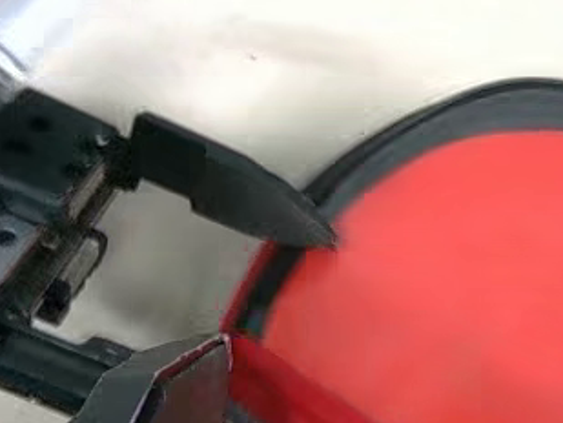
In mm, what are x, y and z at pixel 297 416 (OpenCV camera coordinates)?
(5, 62, 212)

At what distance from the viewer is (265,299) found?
0.236 metres

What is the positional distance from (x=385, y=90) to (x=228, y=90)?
0.072m

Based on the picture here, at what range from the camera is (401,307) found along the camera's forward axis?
0.224 metres

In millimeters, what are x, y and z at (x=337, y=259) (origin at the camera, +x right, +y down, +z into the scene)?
(19, 16, 238)

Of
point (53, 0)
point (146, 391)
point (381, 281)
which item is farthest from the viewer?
point (381, 281)

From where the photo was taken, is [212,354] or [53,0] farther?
[53,0]

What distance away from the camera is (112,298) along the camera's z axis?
0.286 meters

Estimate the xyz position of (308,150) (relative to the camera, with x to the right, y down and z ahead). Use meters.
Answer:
(0.012, -0.025, 0.298)

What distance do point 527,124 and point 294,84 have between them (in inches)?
4.37

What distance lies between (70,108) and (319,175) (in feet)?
0.285

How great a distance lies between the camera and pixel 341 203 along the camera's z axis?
25.1 centimetres

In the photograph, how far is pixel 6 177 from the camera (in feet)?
0.647

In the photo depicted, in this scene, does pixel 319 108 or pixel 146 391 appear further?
pixel 319 108

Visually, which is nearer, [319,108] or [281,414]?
[281,414]

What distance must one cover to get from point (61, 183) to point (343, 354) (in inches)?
3.74

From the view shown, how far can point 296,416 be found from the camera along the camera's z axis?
21.2 centimetres

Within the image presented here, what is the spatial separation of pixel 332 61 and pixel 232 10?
0.068m

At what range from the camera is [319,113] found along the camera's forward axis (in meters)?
0.307

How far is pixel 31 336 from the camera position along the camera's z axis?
188 millimetres

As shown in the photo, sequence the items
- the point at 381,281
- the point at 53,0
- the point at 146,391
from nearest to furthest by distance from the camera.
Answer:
the point at 146,391 < the point at 53,0 < the point at 381,281

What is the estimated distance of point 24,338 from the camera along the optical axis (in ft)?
0.613

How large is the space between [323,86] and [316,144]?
1.24 inches
